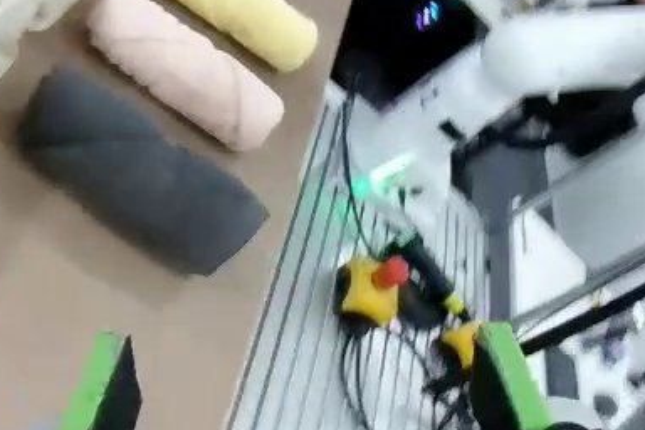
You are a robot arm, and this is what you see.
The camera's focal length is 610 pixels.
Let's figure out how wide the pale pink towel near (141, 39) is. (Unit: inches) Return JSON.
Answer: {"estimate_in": 3.0}
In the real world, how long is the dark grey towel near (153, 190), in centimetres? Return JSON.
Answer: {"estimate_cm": 20.6}
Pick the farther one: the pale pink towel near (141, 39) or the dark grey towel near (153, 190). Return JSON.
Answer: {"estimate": "pale pink towel"}
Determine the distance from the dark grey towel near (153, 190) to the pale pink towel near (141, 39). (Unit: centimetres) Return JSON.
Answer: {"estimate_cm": 17.2}
